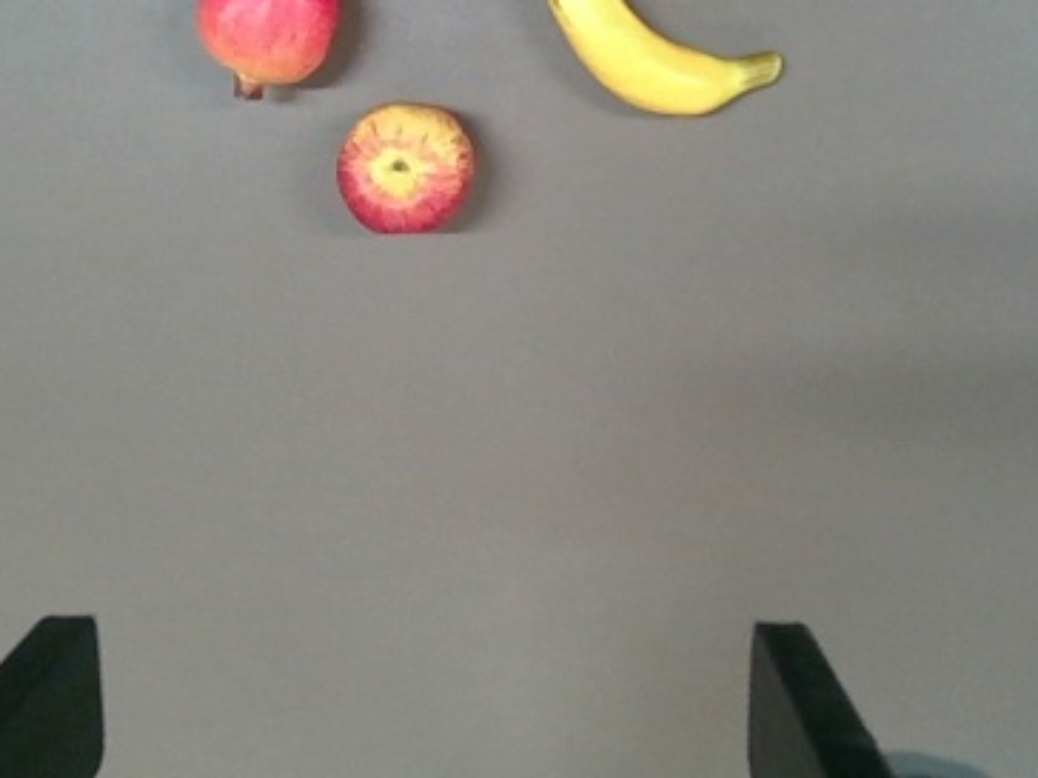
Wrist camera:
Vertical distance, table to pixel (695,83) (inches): 1.3
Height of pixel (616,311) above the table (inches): 0.0
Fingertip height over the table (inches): 19.2
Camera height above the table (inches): 25.1
